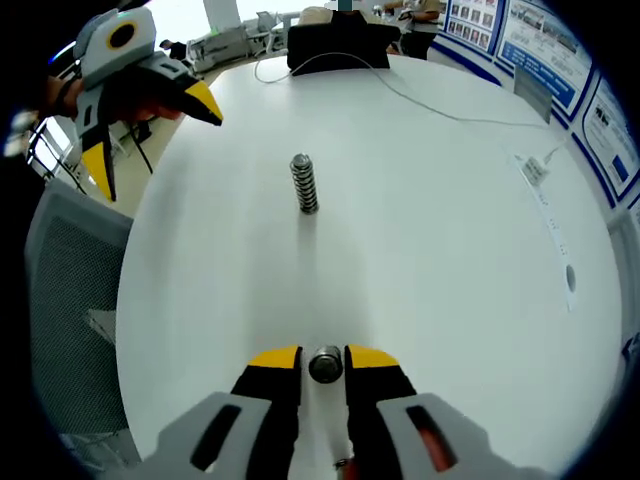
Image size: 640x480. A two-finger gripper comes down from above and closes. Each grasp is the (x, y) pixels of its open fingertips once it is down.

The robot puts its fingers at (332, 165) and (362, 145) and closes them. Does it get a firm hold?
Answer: No

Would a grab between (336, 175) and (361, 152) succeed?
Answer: No

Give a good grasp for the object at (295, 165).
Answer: [[282, 192], [328, 184]]

